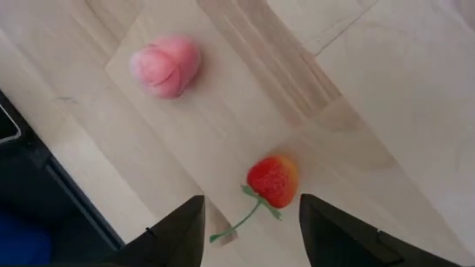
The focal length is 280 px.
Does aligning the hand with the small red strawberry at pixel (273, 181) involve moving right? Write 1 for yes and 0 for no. 1
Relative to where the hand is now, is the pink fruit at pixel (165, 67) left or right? Left.
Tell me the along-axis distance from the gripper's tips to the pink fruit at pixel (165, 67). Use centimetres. 3.9 cm.
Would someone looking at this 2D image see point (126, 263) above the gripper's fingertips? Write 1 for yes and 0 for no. 0.
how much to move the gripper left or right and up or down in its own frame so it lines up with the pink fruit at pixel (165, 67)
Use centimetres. 3.8 cm left; 4.9 cm up.
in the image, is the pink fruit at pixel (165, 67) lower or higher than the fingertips Higher.
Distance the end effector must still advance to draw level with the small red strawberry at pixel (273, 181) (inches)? 1.1 in.
